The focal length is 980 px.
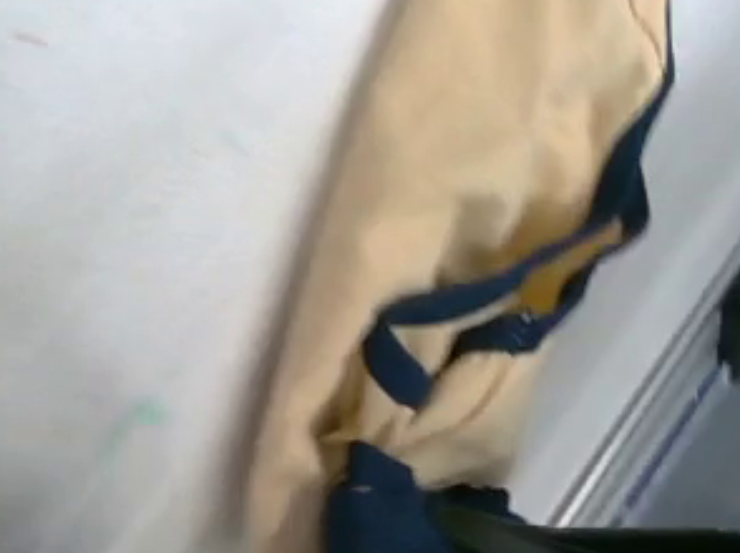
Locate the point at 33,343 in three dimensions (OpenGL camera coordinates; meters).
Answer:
(-0.048, -0.009, -0.136)

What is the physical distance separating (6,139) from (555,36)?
10.9 centimetres

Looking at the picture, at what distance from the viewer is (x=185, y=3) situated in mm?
139

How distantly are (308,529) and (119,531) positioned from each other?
3.8 cm

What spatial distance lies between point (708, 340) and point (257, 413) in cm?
30.9

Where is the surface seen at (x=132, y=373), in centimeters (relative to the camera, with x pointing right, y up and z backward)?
(-3.9, -1.6, -15.6)

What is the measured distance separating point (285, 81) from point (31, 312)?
56mm

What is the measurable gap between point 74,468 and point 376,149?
3.00 inches

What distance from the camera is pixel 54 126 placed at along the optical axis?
0.13 meters

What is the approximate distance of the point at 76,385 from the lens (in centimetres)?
14.6

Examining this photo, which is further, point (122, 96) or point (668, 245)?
point (668, 245)

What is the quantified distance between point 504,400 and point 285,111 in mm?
93

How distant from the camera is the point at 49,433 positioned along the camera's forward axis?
0.14 m

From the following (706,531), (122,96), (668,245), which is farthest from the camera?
(668,245)

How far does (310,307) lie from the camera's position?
0.18 meters

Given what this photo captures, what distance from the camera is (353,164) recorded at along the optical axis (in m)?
0.18

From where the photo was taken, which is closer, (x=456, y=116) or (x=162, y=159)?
(x=162, y=159)

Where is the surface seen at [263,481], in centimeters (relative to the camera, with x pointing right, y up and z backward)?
(-2.0, -3.9, -18.1)

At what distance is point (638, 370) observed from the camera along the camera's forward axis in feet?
1.27

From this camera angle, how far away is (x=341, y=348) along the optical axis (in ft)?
0.60

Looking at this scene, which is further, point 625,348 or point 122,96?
point 625,348

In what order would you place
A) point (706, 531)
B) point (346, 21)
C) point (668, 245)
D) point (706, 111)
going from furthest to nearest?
point (668, 245)
point (706, 111)
point (706, 531)
point (346, 21)

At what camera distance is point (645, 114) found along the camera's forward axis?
233 mm
